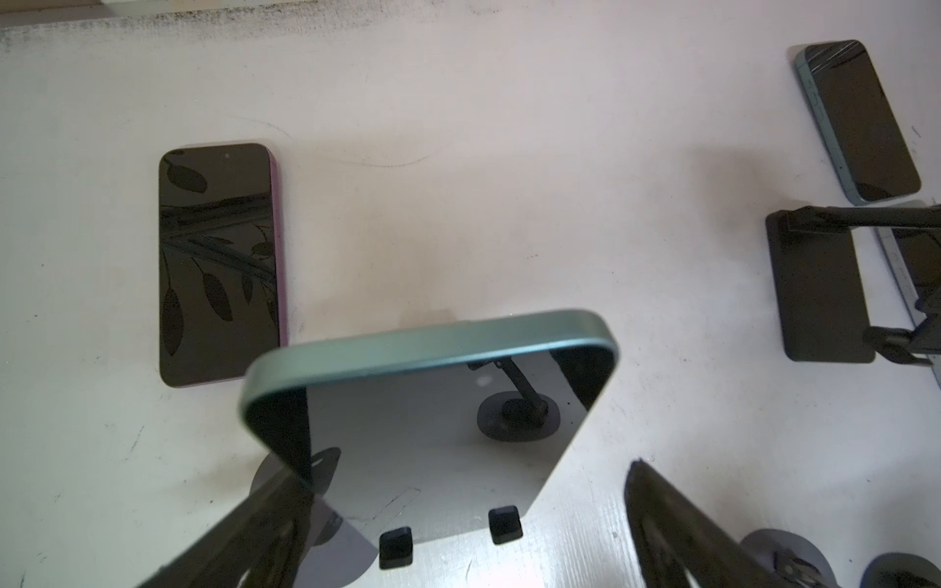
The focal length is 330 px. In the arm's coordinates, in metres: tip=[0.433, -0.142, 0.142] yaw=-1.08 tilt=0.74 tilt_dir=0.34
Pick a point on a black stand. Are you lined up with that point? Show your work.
Black stand: at (828, 331)
Spot straight below the gripper: (443, 426)
Offset right in the picture ~ 0.295 m
Offset up in the picture ~ 0.060 m
Picture right, in the arm's axes = (cos(yaw), sin(yaw)) = (cos(-1.08), sin(-1.08)) = (0.471, -0.882)
Picture up, in the arm's axes = (-sin(yaw), cos(yaw)) = (0.882, 0.471)
Move = offset right * picture right + offset up * picture up = 0.295 * (0.471, -0.882) + 0.060 * (0.882, 0.471) = (0.192, -0.232) m
Target = tip + move = (0.433, -0.142) + (0.192, -0.232) = (0.625, -0.374) m
Length of the move = sqrt(0.192**2 + (-0.232)**2) = 0.301 m
Lined up (within 0.02 m)? 0.301 >= 0.02, so no
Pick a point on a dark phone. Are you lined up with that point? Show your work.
Dark phone: at (220, 231)
Spot straight below the gripper: (443, 426)
Offset right in the picture ~ -0.148 m
Offset up in the picture ~ 0.117 m
Picture right, in the arm's axes = (cos(yaw), sin(yaw)) = (cos(-1.08), sin(-1.08)) = (0.471, -0.882)
Picture up, in the arm's axes = (-sin(yaw), cos(yaw)) = (0.882, 0.471)
Move = offset right * picture right + offset up * picture up = -0.148 * (0.471, -0.882) + 0.117 * (0.882, 0.471) = (0.033, 0.186) m
Target = tip + move = (0.433, -0.142) + (0.033, 0.186) = (0.466, 0.044) m
Length of the move = sqrt(0.033**2 + 0.186**2) = 0.189 m
Lined up (within 0.02 m)? 0.189 >= 0.02, so no
